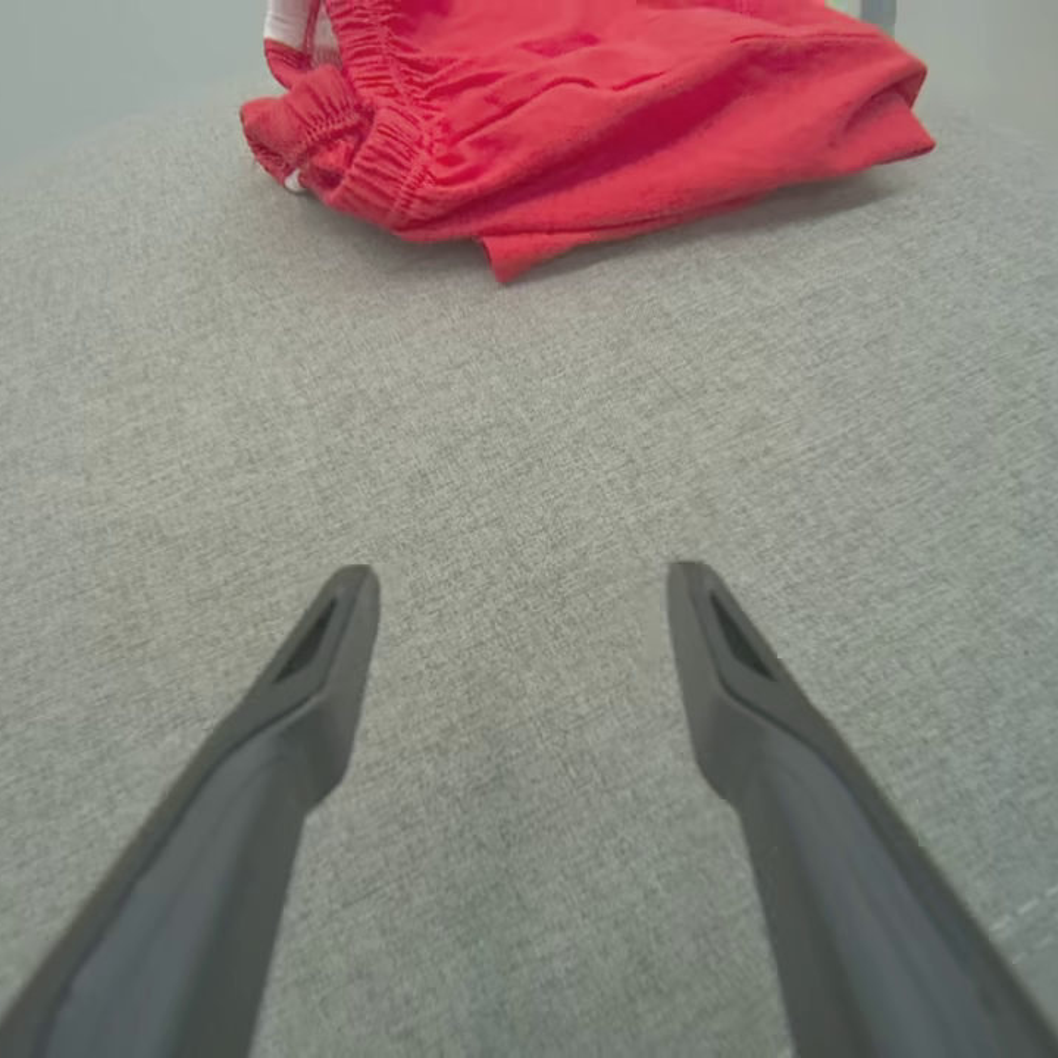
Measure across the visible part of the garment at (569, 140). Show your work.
Real span ≈ 19.9 cm
Edge pixels: (247, 140), (930, 140)
Span in the image = 930 - 247 = 683 px
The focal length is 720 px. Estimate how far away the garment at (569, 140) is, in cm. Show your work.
Depth = focal length × real span / span in the image = 720 × 19.9 / 683 = 21.0 cm
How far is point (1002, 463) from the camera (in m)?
0.160
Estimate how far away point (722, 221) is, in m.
0.213
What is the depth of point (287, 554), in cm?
16.7
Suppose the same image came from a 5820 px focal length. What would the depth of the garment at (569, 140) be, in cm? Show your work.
Depth = focal length × real span / span in the image = 5820 × 19.9 / 683 = 169.6 cm
